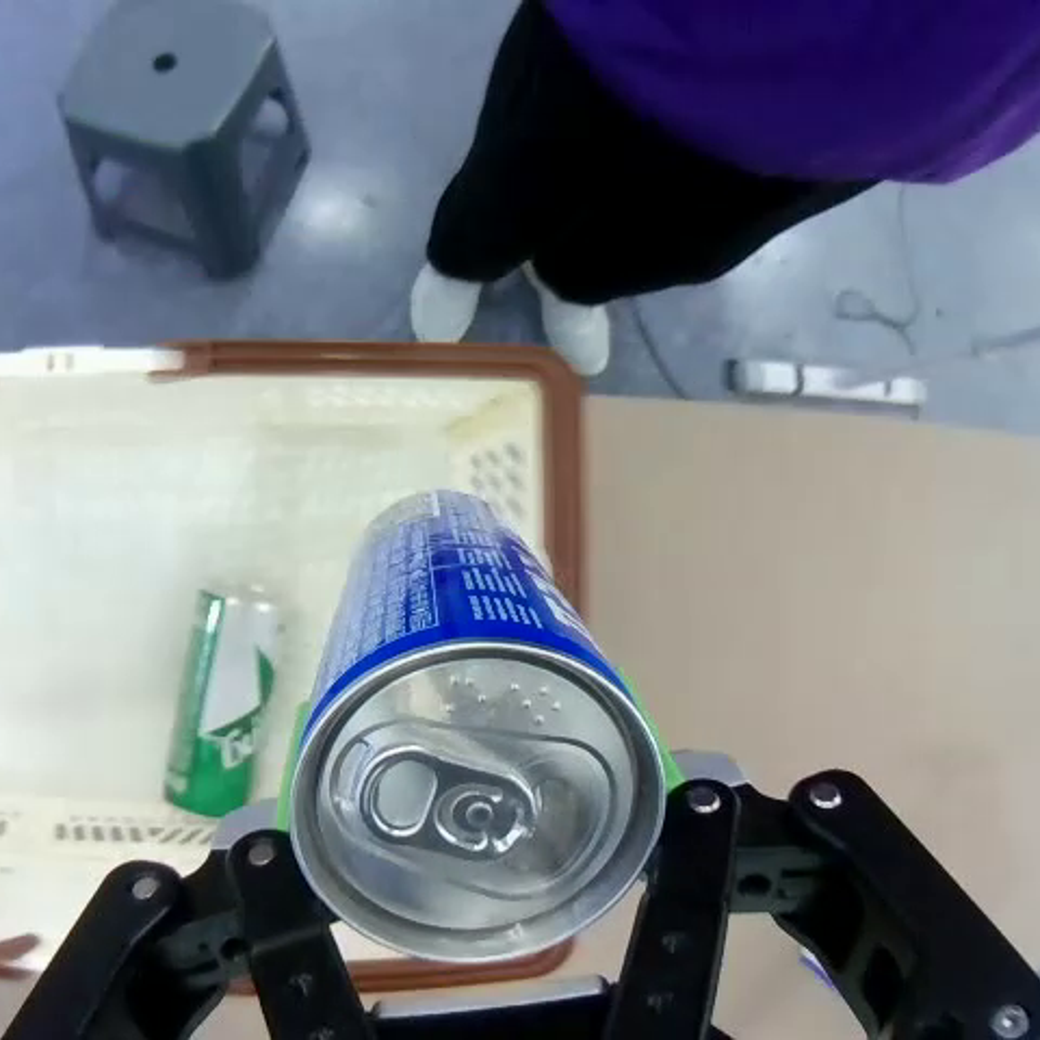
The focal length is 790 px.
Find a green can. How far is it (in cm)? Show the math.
Pixel: (226, 698)
Edge pixels: (179, 695), (263, 710)
Size in pixels = sqrt((263 - 179)^2 + (710 - 695)^2) = 85 px
Physical size ≈ 4.8 cm
Depth = focal length * physical size / size in pixels = 790 * 4.8 / 85 = 44.6 cm
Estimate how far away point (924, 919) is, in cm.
7.4
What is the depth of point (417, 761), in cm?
9.9
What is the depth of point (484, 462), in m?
0.40
